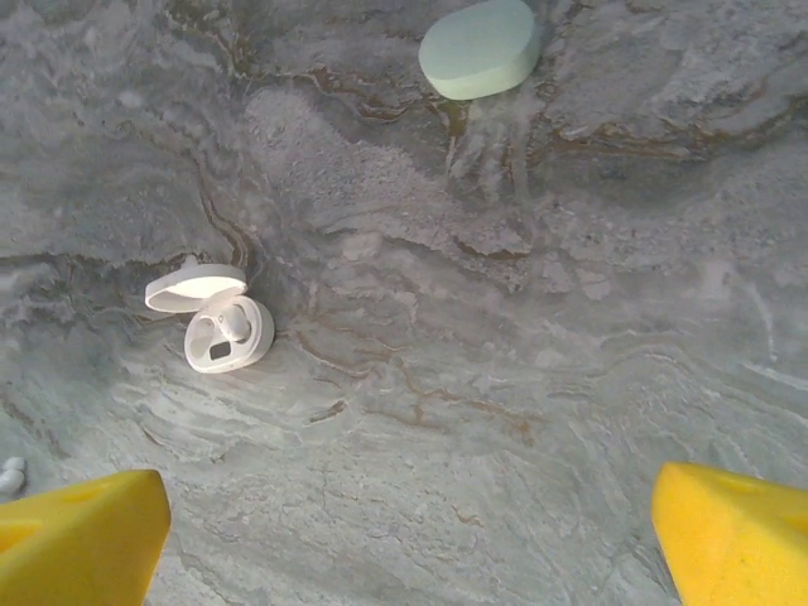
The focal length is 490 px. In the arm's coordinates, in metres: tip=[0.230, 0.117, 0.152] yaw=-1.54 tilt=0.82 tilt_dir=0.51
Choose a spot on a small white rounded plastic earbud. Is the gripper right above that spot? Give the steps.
Small white rounded plastic earbud: at (231, 321)
Where the gripper would land: (550, 457)
Gap right in the picture ≈ -0.162 m
Gap up in the picture ≈ 0.073 m
Picture right, in the arm's axes = (cos(yaw), sin(yaw)) = (cos(-1.54), sin(-1.54)) = (0.031, -1.000)
Picture up, in the arm's axes = (-sin(yaw), cos(yaw)) = (1.000, 0.031)
Move = gap right × picture right + gap up × picture up = -0.162 × (0.031, -1.000) + 0.073 × (1.000, 0.031) = (0.068, 0.164) m
Target = tip + move = (0.230, 0.117) + (0.068, 0.164) = (0.298, 0.281) m
Length of the move = √(0.068² + 0.164²) = 0.178 m
Lined up (within 0.02 m)? 0.178 ≥ 0.02, so no
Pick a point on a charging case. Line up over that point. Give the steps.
Charging case: at (203, 289)
Where the gripper would land: (550, 457)
Gap right in the picture ≈ -0.183 m
Gap up in the picture ≈ 0.094 m
Picture right, in the arm's axes = (cos(yaw), sin(yaw)) = (cos(-1.54), sin(-1.54)) = (0.031, -1.000)
Picture up, in the arm's axes = (-sin(yaw), cos(yaw)) = (1.000, 0.031)
Move = gap right × picture right + gap up × picture up = -0.183 × (0.031, -1.000) + 0.094 × (1.000, 0.031) = (0.088, 0.186) m
Target = tip + move = (0.230, 0.117) + (0.088, 0.186) = (0.318, 0.303) m
Length of the move = √(0.088² + 0.186²) = 0.206 m
Lined up to begin with (within 0.02 m)? 0.206 ≥ 0.02, so no
